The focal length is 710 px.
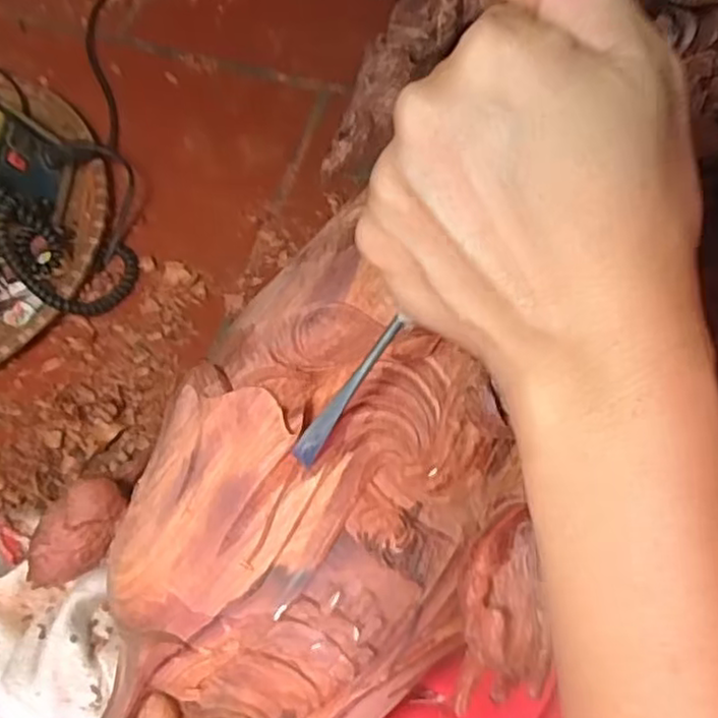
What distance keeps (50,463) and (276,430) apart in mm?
361

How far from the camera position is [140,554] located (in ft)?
0.749

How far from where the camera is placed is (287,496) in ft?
0.774

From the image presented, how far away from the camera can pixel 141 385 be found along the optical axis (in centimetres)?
55.8

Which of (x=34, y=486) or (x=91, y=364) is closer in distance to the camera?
(x=34, y=486)

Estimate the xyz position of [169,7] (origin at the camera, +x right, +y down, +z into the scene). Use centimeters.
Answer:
(-19.3, -35.3, 73.3)

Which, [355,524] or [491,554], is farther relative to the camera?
[355,524]

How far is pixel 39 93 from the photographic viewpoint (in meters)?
0.660

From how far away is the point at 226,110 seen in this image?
682mm

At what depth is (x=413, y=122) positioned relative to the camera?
0.180 m

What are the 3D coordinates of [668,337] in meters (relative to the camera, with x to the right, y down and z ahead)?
(0.072, -0.005, 0.171)

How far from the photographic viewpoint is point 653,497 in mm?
168

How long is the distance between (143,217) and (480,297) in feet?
1.664

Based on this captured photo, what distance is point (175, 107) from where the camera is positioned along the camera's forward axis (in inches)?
26.73

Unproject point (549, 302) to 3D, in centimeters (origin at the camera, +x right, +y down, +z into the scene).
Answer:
(4.7, -1.3, 17.8)

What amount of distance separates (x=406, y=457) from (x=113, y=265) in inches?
17.28

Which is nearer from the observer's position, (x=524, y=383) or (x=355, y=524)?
(x=524, y=383)

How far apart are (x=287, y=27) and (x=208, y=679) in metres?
0.645

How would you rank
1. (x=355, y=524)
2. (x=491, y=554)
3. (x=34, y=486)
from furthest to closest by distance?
(x=34, y=486) → (x=355, y=524) → (x=491, y=554)

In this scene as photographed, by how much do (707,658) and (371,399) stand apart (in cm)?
12.8

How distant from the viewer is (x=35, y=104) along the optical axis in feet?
2.149

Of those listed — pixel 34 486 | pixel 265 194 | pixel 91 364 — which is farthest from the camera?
pixel 265 194
